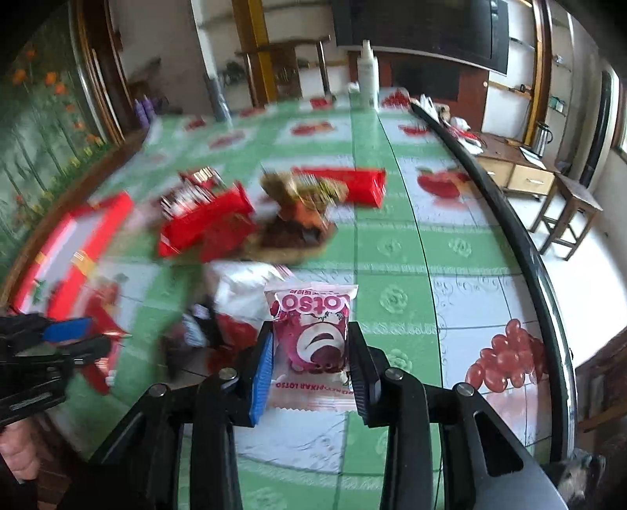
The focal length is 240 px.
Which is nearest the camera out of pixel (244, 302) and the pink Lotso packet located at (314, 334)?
pink Lotso packet located at (314, 334)
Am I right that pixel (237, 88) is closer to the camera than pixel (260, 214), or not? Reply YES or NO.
NO
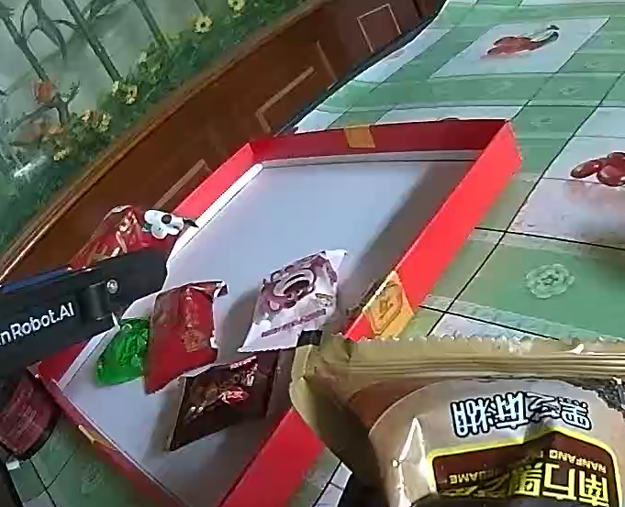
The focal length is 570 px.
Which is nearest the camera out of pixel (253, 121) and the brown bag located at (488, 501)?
brown bag located at (488, 501)
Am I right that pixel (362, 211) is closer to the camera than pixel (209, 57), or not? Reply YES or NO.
YES
